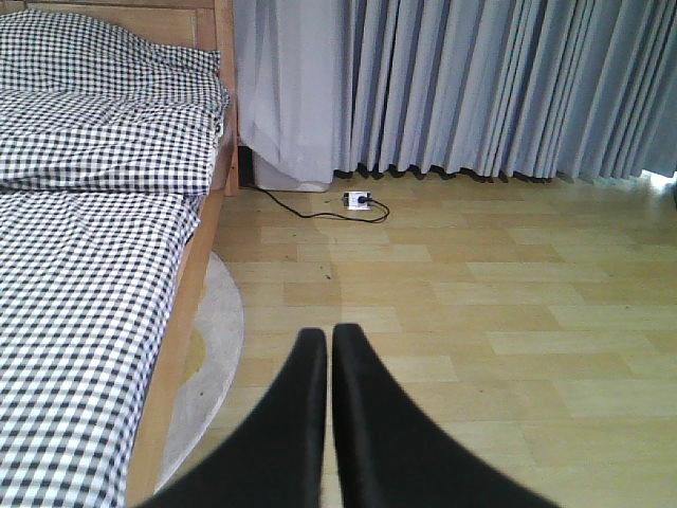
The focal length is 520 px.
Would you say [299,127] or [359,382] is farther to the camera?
[299,127]

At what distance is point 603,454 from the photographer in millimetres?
1226

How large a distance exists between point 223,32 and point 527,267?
1.403 m

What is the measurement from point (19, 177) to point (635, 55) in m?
2.402

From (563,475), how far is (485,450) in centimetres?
17.1

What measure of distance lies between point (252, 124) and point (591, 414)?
155.4cm

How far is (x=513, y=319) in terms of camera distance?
5.380ft

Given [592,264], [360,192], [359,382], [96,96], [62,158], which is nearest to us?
[359,382]

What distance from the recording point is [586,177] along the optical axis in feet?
8.619

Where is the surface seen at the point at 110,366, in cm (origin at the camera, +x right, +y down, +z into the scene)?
(-29.6, 18.2, 72.3)

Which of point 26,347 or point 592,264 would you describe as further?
point 592,264

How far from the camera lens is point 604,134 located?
2.451 meters

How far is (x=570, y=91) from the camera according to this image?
234.2 centimetres

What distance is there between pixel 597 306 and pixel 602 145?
3.551 feet

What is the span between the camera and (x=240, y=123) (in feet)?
6.980

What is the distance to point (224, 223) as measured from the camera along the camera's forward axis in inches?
81.32

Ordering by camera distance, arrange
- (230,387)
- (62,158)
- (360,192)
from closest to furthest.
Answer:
1. (62,158)
2. (230,387)
3. (360,192)

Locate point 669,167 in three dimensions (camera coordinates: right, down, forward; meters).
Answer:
(1.694, -0.331, 2.585)

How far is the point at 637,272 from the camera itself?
6.278 ft

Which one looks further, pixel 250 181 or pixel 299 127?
pixel 250 181

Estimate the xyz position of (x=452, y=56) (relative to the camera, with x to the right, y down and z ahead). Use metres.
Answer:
(0.545, -0.767, 2.251)

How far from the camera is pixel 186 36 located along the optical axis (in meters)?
1.916

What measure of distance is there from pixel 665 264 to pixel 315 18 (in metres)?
1.615
